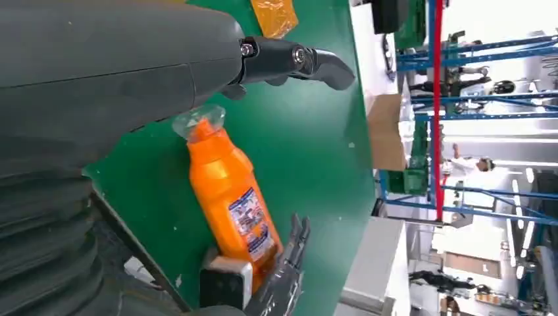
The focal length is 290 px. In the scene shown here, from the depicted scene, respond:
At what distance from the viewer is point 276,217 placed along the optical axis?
0.486m

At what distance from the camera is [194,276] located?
344 mm

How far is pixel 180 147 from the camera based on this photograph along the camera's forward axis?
1.043ft

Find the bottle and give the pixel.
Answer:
(230, 191)
